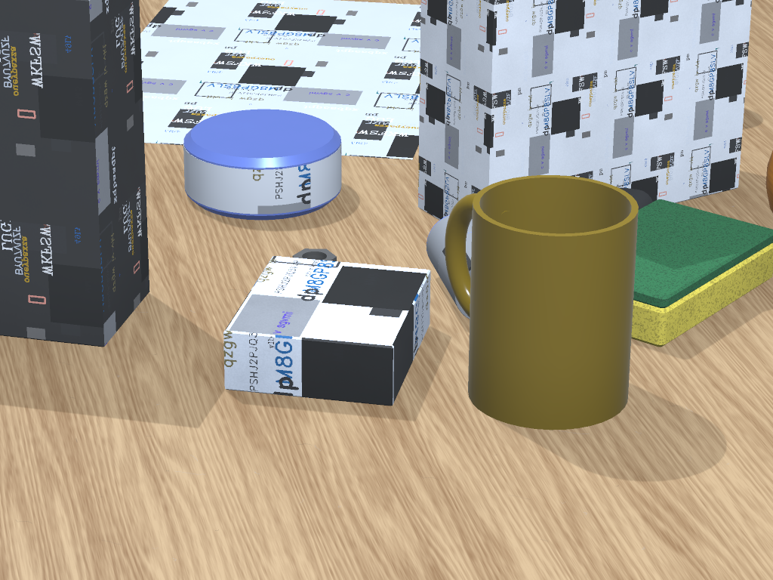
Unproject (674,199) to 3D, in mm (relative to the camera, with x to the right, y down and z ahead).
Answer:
(155, -49, 1267)

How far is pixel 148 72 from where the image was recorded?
1465mm

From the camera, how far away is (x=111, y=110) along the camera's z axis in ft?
3.516

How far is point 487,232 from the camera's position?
100.4cm

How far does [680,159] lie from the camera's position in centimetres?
126.0

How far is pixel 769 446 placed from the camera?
1.011 m

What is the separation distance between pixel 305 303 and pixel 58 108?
142mm

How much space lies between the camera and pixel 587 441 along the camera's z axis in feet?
3.326

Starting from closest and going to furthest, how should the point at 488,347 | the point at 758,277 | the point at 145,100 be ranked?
the point at 488,347 < the point at 758,277 < the point at 145,100

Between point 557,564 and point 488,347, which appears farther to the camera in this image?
point 488,347

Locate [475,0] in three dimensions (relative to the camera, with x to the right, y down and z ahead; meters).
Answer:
(0.044, -0.144, 1.170)

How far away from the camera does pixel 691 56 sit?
1238 millimetres

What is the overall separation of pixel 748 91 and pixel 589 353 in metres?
0.473

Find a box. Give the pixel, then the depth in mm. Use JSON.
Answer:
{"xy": [327, 331], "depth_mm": 1045}

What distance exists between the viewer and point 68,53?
1041mm

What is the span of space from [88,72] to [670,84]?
1.125 feet

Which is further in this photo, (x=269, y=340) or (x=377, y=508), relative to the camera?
(x=269, y=340)

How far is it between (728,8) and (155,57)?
41.3 cm
